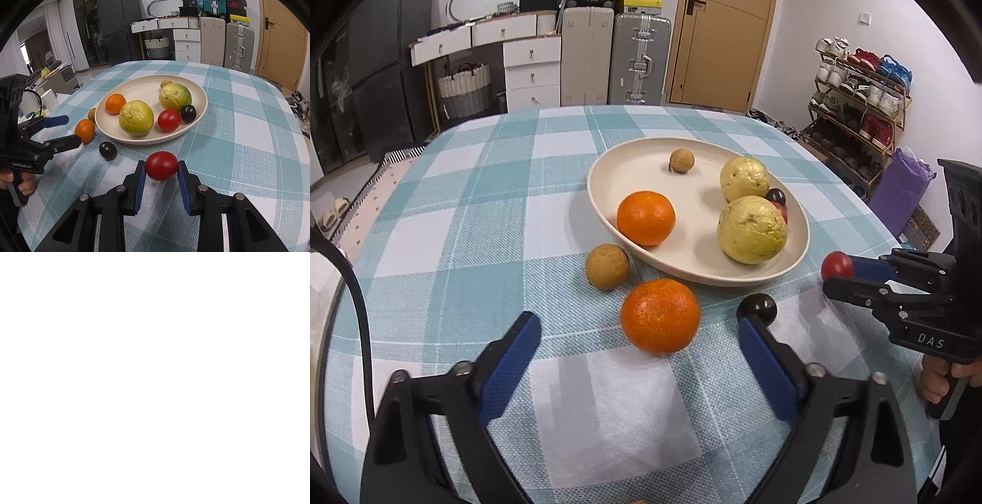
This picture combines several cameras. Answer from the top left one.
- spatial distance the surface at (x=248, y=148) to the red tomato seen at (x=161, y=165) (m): 0.144
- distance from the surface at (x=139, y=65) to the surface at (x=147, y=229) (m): 0.548
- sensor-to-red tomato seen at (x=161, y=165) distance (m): 0.113
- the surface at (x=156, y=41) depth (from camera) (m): 1.576
